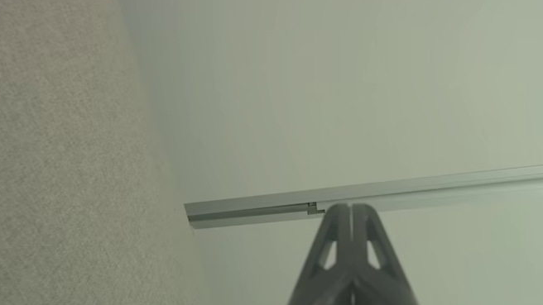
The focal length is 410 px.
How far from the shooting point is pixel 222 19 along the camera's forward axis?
656 mm

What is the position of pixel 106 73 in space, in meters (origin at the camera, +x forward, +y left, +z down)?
(0.325, 0.116, -0.056)

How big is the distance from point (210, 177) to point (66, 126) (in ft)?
1.641

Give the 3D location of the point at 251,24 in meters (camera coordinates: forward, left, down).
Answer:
(0.654, 0.028, -0.196)

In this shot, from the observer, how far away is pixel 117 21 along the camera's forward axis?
36.0cm

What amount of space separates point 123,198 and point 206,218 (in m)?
0.497

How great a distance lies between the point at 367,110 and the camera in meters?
0.689

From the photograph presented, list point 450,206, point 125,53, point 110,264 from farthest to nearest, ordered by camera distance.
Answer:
point 450,206 > point 125,53 > point 110,264

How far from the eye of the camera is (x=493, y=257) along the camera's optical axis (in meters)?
0.782

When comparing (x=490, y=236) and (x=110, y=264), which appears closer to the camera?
(x=110, y=264)

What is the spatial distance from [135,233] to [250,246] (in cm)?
51.7

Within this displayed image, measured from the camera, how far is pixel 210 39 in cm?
66.9

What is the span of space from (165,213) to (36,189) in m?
0.163

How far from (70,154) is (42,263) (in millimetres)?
68

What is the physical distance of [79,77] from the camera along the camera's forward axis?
28.9 centimetres

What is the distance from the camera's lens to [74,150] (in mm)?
267

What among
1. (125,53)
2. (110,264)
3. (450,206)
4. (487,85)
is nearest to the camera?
(110,264)

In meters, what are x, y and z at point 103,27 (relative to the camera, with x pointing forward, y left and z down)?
(0.333, 0.120, -0.091)

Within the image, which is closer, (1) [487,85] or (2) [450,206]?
(1) [487,85]

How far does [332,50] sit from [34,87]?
19.19 inches

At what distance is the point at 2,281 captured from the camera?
0.199 metres

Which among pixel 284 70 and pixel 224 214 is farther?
pixel 224 214

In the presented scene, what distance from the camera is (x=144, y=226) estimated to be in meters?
0.336
